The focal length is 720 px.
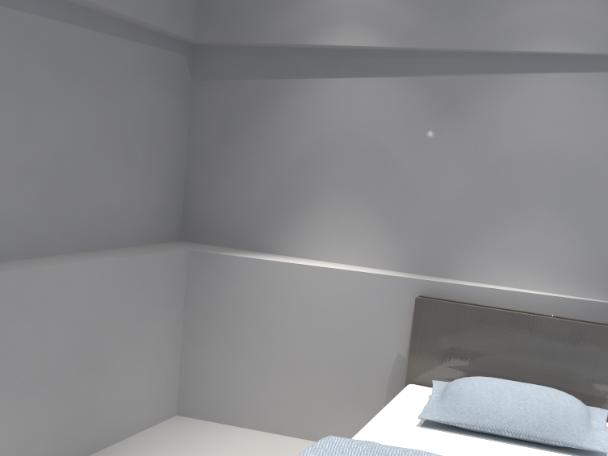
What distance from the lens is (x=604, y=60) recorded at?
318 cm

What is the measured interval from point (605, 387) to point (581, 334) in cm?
25

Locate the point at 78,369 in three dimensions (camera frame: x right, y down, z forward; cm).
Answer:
(-98, 62, 315)

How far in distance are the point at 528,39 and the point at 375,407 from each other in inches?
74.7

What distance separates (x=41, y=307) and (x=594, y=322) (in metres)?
2.34

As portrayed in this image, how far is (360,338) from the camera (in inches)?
139

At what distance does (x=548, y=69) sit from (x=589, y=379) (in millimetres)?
1410

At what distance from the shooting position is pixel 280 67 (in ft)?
12.5

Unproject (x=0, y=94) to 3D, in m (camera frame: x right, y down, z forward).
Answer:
(-1.18, -0.52, 2.84)

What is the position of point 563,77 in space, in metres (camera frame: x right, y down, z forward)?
(1.19, -0.69, 3.25)

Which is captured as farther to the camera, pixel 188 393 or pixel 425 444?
pixel 188 393

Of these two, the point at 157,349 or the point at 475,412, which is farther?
the point at 157,349

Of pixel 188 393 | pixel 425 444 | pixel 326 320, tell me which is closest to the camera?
pixel 425 444

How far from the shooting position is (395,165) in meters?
3.59

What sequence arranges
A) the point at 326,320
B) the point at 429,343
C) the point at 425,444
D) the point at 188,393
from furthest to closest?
1. the point at 188,393
2. the point at 326,320
3. the point at 429,343
4. the point at 425,444

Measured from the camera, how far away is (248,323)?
146 inches

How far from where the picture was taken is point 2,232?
9.58ft

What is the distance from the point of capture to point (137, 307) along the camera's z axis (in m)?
3.46

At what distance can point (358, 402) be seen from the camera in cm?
355

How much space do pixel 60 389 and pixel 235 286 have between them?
101cm

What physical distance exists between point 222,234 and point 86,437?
1.30 metres

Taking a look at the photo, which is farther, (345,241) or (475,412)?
(345,241)

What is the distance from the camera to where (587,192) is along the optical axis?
127 inches
